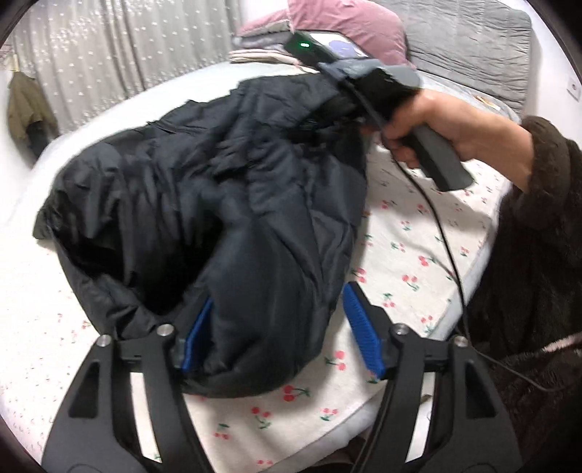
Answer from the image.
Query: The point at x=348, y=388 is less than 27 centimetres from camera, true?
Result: Yep
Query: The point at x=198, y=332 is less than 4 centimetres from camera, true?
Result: Nope
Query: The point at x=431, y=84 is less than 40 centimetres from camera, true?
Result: Nope
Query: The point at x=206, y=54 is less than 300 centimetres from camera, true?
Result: Yep
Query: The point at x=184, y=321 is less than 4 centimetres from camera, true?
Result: Nope
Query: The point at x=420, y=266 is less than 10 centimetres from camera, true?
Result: Nope
